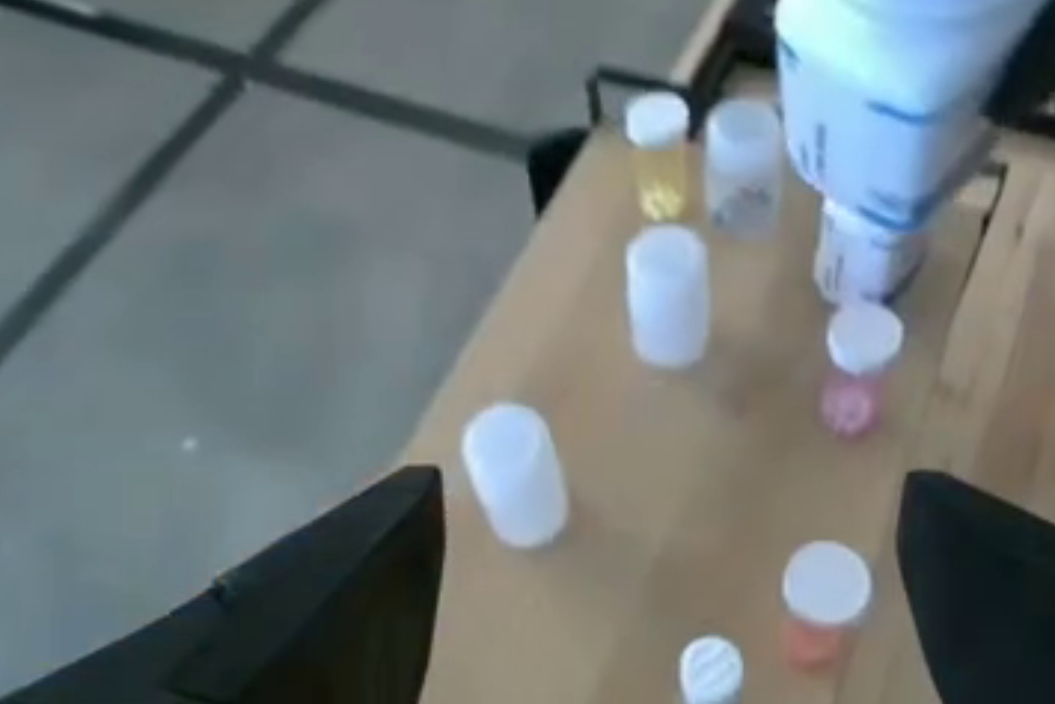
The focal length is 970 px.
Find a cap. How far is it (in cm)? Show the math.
Pixel: (824, 577)
Edge pixels: (783, 583), (869, 583)
Size in pixels = 869 - 783 = 86 px
Real size ≈ 2.6 cm
Distance = focal length · real size / size in pixels = 970 · 2.6 / 86 = 29.3 cm
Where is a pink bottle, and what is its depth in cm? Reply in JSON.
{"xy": [866, 328], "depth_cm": 34.8}
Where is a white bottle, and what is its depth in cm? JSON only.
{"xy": [747, 123], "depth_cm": 41.3}
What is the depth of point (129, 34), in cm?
216.9
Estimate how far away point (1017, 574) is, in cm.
8.2
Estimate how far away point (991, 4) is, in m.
0.141
